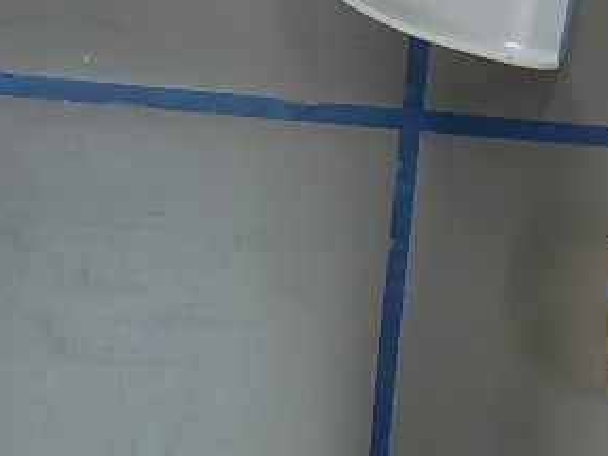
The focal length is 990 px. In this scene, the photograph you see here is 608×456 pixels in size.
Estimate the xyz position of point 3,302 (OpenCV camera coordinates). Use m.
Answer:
(-0.146, 0.036, 0.488)

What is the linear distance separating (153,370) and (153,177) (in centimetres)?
9.5

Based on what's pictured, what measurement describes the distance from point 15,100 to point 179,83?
0.076 metres

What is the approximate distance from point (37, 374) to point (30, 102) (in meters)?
0.131

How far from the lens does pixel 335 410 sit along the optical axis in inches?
19.39

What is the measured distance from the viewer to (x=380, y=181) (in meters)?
0.478

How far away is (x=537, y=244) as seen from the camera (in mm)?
481

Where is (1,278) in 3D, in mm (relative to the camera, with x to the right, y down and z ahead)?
(-146, 25, 487)

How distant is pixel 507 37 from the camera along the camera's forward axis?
462mm

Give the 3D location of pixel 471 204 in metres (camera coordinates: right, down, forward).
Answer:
(0.081, -0.011, 0.479)

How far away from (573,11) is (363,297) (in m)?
0.166

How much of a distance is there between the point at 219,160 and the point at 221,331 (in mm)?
84

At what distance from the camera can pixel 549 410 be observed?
490mm

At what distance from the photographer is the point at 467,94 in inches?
18.61

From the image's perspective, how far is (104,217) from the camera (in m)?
0.483

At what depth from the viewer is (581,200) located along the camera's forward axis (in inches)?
18.80

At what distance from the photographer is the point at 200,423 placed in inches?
19.47

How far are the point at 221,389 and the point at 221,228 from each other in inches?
3.18
